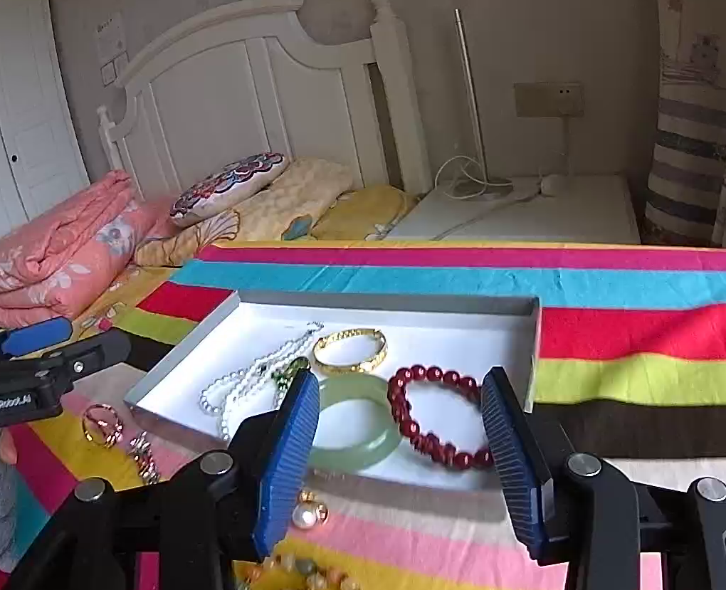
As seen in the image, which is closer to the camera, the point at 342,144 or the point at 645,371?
the point at 645,371

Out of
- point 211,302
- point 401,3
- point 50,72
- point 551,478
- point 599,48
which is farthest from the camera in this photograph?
point 50,72

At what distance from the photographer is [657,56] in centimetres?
75.6

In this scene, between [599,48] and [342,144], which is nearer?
[599,48]

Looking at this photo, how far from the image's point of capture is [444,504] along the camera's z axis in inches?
7.88

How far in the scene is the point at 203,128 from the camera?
1.454m

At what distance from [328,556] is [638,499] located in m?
0.184

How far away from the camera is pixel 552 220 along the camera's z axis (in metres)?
0.817

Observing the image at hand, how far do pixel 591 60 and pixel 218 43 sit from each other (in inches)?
45.13

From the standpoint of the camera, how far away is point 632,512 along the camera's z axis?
5.9 centimetres

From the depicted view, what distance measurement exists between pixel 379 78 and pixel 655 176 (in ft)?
2.521

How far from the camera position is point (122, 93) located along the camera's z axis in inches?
64.36

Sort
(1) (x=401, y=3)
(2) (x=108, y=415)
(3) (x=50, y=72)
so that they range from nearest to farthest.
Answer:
(2) (x=108, y=415), (1) (x=401, y=3), (3) (x=50, y=72)

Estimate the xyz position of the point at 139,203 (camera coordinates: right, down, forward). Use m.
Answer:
(-0.761, -0.295, 1.321)

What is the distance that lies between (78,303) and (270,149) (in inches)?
30.56

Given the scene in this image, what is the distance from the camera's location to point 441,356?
0.323 meters

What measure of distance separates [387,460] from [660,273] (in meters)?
0.296

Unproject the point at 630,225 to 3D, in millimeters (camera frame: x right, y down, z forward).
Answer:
(516, -130, 730)

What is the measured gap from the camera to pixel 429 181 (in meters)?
1.197

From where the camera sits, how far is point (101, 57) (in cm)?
159.3

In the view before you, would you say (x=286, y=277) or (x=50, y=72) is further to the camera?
(x=50, y=72)

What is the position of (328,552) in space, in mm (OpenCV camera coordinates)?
(-21, 138, 206)

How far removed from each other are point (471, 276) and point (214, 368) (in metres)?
0.257
